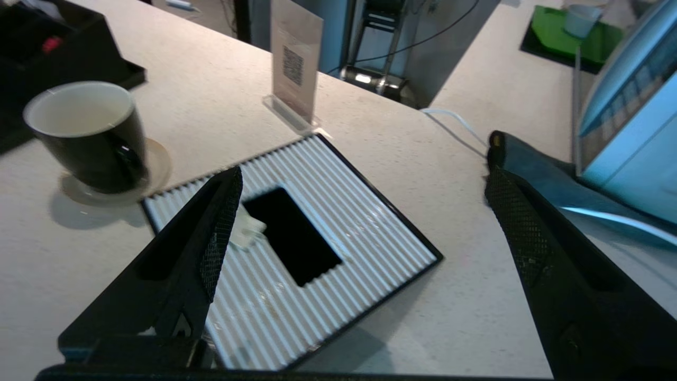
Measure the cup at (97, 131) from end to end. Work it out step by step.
Physical size ≈ 13.2 cm
Edges: (58, 86), (140, 180)
Size in pixels = sqrt((140 - 58)^2 + (180 - 86)^2) = 125 px
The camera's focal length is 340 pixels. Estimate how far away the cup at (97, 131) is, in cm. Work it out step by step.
Distance = focal length * physical size / size in pixels = 340 * 13.2 / 125 = 35.9 cm
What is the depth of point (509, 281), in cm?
37.2
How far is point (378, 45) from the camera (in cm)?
137.2
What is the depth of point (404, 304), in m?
0.343
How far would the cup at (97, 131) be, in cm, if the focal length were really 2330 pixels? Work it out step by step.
Distance = focal length * physical size / size in pixels = 2330 * 13.2 / 125 = 246.0 cm
